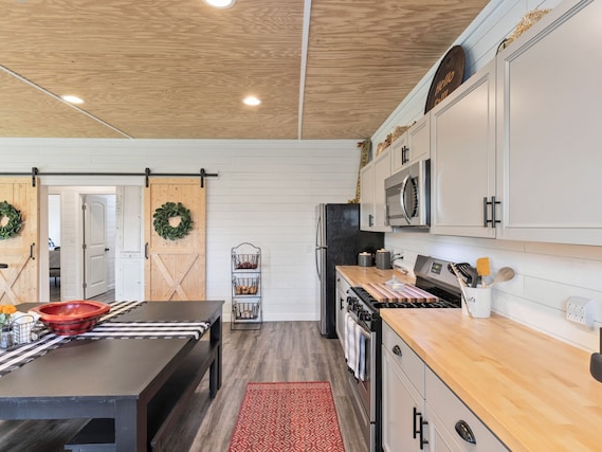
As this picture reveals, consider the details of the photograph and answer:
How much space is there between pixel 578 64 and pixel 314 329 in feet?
13.3

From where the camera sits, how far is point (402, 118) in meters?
3.41

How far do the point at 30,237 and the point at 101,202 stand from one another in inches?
97.0

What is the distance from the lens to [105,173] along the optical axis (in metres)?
4.81

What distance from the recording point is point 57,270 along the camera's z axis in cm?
728

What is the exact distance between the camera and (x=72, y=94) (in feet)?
10.5

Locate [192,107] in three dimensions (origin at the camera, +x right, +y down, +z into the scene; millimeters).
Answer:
(-1175, -1277, 3523)

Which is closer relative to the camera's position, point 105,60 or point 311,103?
point 105,60

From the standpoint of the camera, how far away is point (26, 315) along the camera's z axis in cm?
183

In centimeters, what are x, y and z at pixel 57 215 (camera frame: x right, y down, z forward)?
(-650, -28, 872)

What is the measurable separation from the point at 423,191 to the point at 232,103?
7.45 feet

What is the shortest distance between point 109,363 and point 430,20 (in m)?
2.62

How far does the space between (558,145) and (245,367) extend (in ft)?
10.3

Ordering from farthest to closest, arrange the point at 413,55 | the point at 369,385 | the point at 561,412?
the point at 413,55
the point at 369,385
the point at 561,412

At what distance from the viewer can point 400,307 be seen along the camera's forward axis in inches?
81.1

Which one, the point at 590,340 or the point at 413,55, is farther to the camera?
the point at 413,55

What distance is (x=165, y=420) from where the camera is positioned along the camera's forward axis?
1717 mm

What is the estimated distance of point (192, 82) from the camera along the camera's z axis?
9.48ft

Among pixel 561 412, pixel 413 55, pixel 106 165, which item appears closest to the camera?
pixel 561 412

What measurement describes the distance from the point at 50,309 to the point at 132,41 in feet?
6.25

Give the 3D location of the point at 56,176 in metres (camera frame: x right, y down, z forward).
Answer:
(-3.59, -0.73, 4.80)

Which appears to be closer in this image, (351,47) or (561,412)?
(561,412)

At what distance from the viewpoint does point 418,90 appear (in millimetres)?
2961
